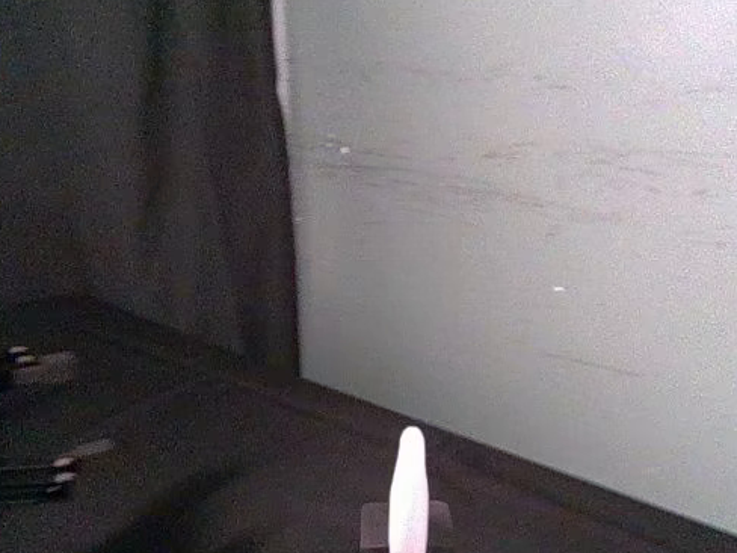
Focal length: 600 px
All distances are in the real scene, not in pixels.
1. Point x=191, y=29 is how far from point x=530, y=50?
440 mm
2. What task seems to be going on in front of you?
No clear task visible
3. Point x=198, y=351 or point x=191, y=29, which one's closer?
Point x=198, y=351, by the look of it.
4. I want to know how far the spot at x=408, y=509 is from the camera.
About 140 mm.
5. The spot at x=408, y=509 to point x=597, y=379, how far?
It's about 679 mm.
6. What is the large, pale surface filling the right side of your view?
It is a light grey wall or panel with scuff marks on it.
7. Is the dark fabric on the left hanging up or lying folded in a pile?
The dark fabric is hanging up.
